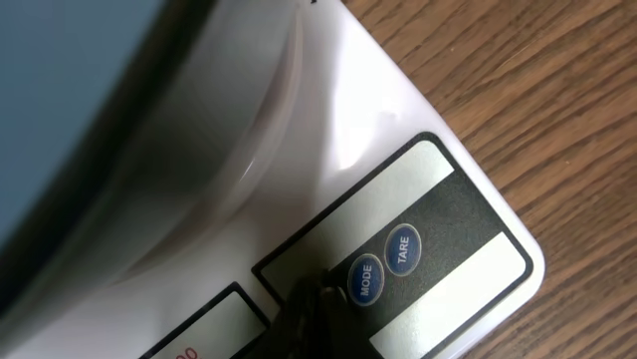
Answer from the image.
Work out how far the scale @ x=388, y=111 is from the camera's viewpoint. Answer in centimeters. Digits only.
9.7
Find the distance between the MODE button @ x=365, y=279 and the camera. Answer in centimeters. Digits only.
9.7
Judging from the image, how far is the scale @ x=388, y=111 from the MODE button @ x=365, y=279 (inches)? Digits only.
2.0
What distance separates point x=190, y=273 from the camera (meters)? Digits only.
0.096
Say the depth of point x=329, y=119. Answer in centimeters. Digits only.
9.7
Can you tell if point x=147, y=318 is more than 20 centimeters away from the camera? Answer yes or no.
No.
